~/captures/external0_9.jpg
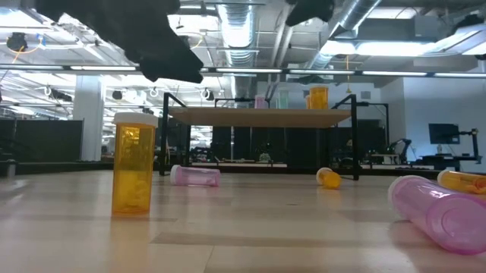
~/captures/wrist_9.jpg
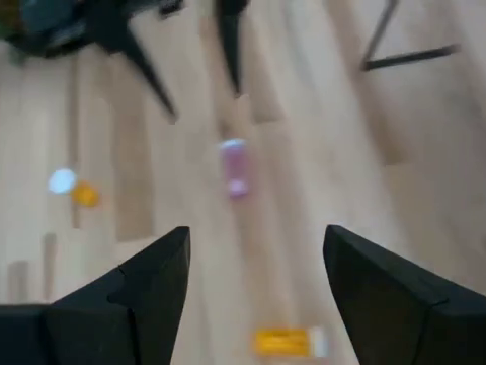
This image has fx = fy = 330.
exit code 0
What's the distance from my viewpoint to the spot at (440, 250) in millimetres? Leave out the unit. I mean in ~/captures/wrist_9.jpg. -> 344
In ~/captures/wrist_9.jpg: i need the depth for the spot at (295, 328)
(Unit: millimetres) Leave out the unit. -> 327
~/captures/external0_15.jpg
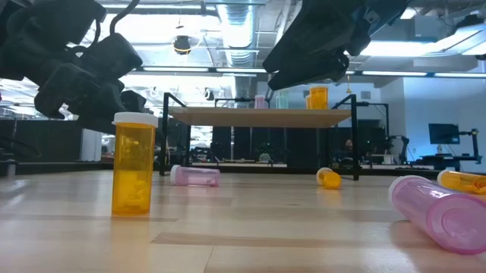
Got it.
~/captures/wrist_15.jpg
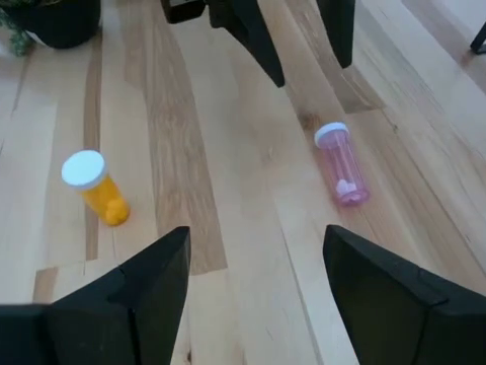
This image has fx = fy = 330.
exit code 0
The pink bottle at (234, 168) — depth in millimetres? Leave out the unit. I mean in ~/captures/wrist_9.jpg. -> 387
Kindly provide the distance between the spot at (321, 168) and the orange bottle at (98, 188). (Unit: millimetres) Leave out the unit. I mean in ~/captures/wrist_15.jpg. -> 168
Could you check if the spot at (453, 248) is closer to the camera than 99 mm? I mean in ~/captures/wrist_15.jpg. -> no
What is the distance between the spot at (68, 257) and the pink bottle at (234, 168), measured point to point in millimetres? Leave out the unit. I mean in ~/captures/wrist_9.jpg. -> 215
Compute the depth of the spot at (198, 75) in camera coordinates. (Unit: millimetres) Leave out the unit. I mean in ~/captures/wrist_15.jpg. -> 333
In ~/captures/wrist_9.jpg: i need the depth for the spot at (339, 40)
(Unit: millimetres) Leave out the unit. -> 440
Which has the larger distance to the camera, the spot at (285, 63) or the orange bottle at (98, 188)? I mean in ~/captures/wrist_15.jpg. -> spot at (285, 63)
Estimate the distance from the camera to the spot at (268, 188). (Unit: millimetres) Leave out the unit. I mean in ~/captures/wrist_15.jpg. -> 259
